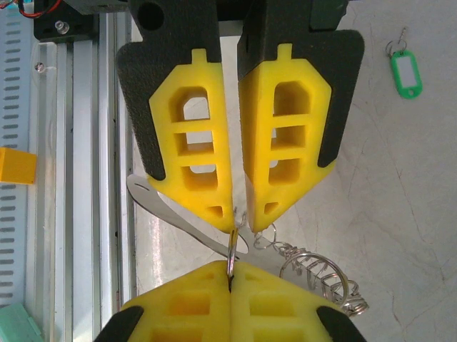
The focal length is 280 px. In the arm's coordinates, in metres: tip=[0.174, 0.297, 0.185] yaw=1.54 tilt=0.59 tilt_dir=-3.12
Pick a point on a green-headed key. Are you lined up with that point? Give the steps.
Green-headed key: pixel (405, 71)
Spot straight below the gripper: (236, 233)
Offset right in the image ~ 0.166 m
Offset up in the image ~ 0.151 m
Image right, in the arm's axes = (cos(yaw), sin(yaw)) = (cos(1.54), sin(1.54)) = (0.031, 1.000)
Image up, in the arm's axes = (-sin(yaw), cos(yaw)) = (-1.000, 0.031)
Move = offset right * image right + offset up * image up = 0.166 * (0.031, 1.000) + 0.151 * (-1.000, 0.031) = (-0.146, 0.171) m
New position = tip + move = (0.174, 0.297) + (-0.146, 0.171) = (0.028, 0.468) m
Length of the move = sqrt((-0.146)**2 + 0.171**2) = 0.225 m
Lined up (within 0.02 m)? 0.225 >= 0.02, so no
